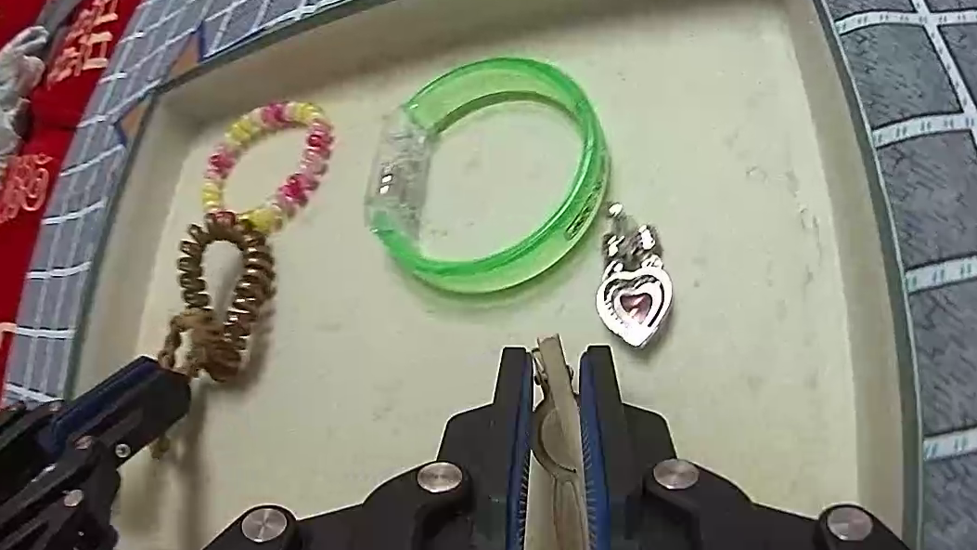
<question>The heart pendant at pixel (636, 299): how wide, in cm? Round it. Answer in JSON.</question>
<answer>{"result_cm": 2}</answer>
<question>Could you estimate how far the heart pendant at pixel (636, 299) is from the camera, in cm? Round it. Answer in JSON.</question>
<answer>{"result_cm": 14}</answer>
